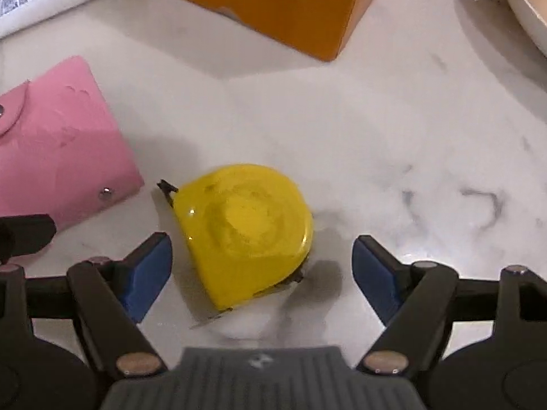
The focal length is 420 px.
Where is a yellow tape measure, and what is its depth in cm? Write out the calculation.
Pixel: (246, 227)
Edges: (188, 249), (304, 201)
Size in the image = √((304 - 188)² + (249 - 201)²) = 126 px
True size ≈ 4.6 cm
Distance = focal length × true size / size in the image = 420 × 4.6 / 126 = 15.3 cm
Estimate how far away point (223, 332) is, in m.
0.15
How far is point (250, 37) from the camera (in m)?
0.23
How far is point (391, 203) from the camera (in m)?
0.19
